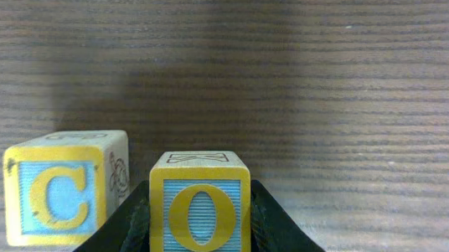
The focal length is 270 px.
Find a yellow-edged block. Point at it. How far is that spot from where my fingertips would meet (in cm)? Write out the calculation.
Where the fingertips would meet: at (192, 198), depth ~ 9.5 cm
Yellow-edged block: at (198, 179), depth ~ 7.7 cm
Ahead = object depth - fingertip depth = 7.7 - 9.5 = -1.8 cm
Right of the fingertips ~ 0.2 cm
Down from the fingertips ~ -1.2 cm
Total distance = sqrt(ahead**2 + right**2 + down**2) = sqrt((-1.8)**2 + 0.2**2 + (-1.2)**2) = 2.2 cm
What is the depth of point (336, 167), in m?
0.11
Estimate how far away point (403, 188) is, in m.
0.11
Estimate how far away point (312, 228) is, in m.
0.11
